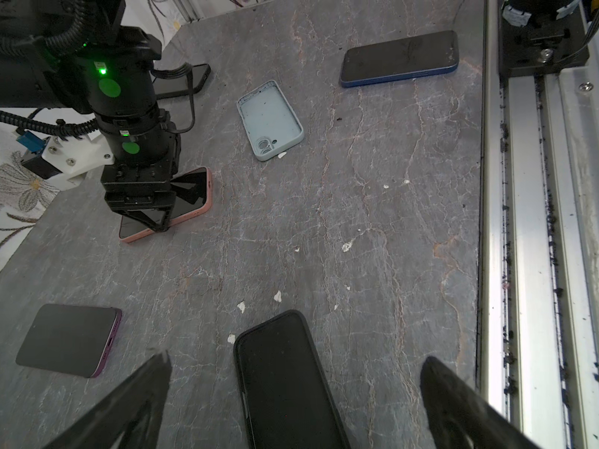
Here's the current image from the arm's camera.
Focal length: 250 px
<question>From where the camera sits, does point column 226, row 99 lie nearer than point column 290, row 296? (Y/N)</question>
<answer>N</answer>
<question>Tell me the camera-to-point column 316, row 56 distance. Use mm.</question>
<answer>Somewhere near 419 mm.</answer>
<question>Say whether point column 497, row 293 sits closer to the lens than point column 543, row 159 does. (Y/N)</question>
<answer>Y</answer>
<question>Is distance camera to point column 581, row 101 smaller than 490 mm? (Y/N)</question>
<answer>Y</answer>
